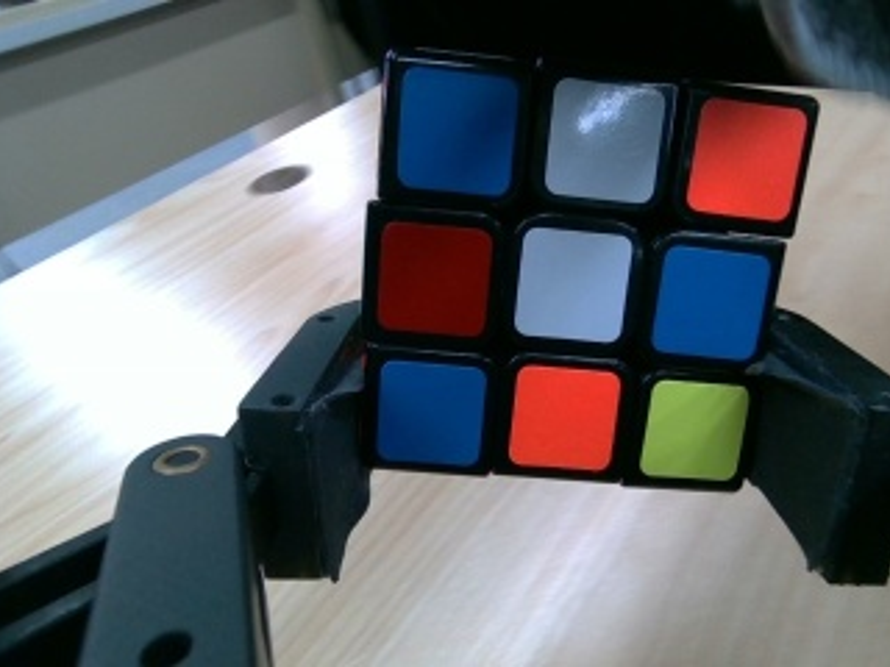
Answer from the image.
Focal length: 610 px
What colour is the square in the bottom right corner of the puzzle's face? It is a yellowish green.
Before I pick it up, is the colour cube at (579,273) wider than 2cm? yes
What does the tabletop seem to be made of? Light wood or wood laminate
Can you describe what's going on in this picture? A dark two-fingered gripper is holding a puzzle cube, with one face of mixed coloured squares turned toward the camera. Behind it is a table with a bright patch of glare on the left and a round, dark spot near its far edge.
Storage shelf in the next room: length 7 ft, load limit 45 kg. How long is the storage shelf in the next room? 7 ft
